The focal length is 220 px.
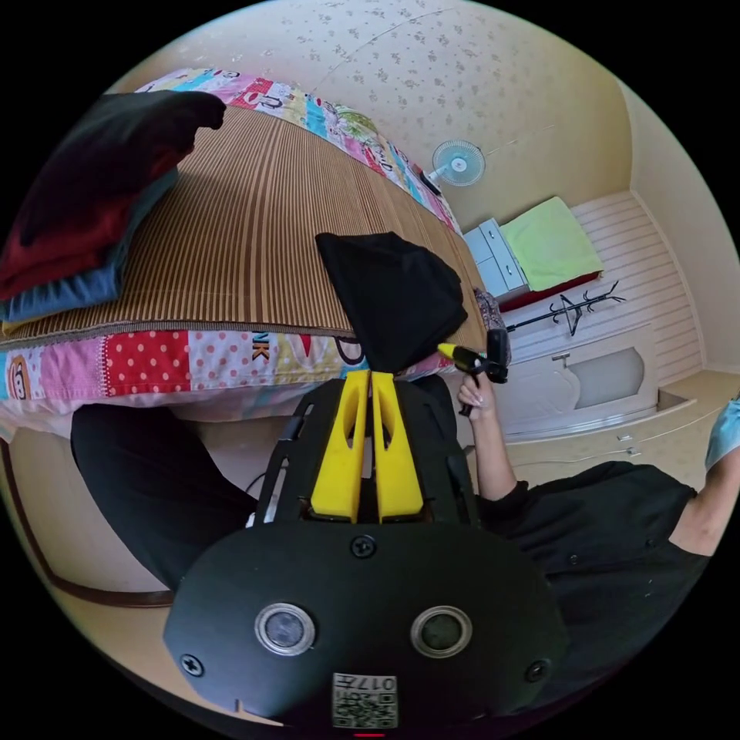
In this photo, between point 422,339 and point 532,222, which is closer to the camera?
point 422,339

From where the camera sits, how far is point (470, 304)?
0.889 meters

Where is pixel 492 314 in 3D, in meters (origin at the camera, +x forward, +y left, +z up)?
(0.983, -0.597, 0.322)

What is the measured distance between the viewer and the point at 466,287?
91.7cm

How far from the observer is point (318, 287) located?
0.344 m

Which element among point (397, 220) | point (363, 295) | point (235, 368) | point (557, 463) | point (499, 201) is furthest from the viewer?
point (499, 201)

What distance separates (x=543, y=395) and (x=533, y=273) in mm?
1258

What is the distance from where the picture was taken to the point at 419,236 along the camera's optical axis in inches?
28.38

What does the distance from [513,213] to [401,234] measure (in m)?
2.177

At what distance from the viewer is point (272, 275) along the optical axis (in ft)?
0.946

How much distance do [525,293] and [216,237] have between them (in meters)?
2.416

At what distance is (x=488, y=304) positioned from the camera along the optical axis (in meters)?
0.985

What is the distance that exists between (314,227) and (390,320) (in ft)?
0.813

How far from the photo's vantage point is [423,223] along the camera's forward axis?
0.794 m

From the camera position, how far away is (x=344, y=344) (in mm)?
360

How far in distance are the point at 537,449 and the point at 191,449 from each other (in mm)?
1773

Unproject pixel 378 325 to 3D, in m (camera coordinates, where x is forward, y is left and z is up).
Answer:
(0.402, -0.007, 0.098)

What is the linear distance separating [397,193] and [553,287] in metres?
1.865

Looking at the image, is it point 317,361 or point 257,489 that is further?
point 257,489

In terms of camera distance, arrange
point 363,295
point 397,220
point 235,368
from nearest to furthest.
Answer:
point 235,368 < point 363,295 < point 397,220

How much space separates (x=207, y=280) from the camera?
0.220 metres

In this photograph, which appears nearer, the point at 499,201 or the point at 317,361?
the point at 317,361

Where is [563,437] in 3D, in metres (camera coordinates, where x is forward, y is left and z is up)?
(1.212, -1.410, -0.446)
